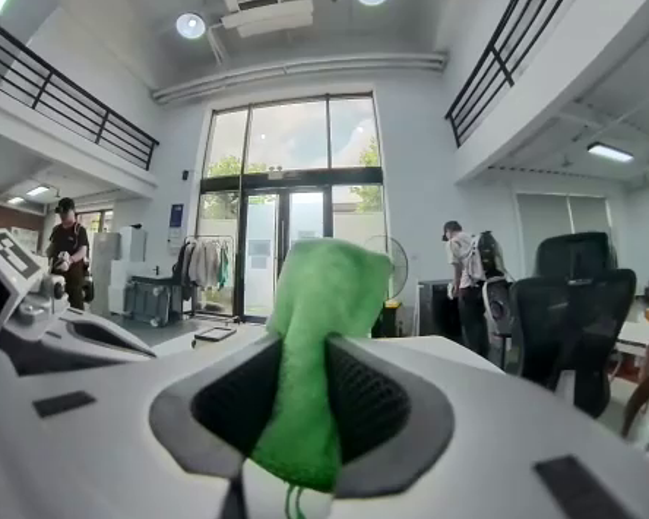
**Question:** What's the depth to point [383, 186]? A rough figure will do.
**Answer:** approx. 3.6 m

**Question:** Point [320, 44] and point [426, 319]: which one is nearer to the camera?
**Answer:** point [426, 319]

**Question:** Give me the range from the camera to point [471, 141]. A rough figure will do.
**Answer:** approx. 2.7 m

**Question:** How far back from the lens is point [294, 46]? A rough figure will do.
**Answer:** approx. 3.4 m

